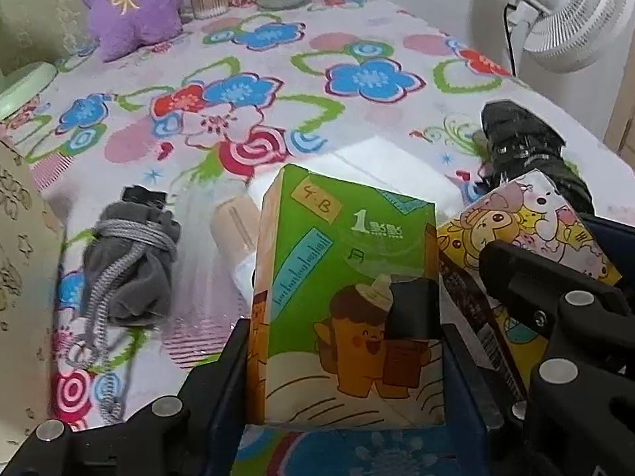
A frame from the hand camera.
**Is the box near (344, 315)'s width under 2.5 cm? Format: JSON**
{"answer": false}

**depth of the box near (344, 315)
[centimeters] Format: JSON**
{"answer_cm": 9.9}

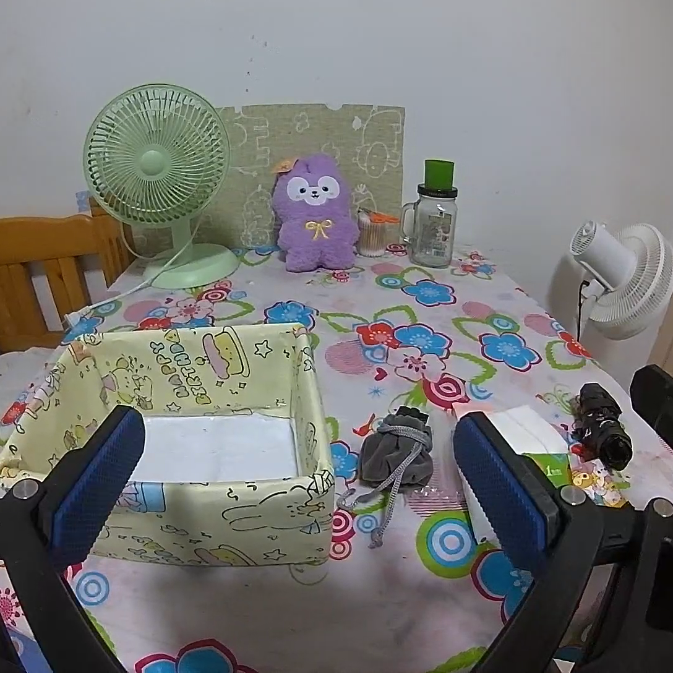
**Is the purple plush's width under 10 cm? Format: JSON**
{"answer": false}

**depth of the mint-green fan
[centimeters] Format: JSON**
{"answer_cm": 46.3}

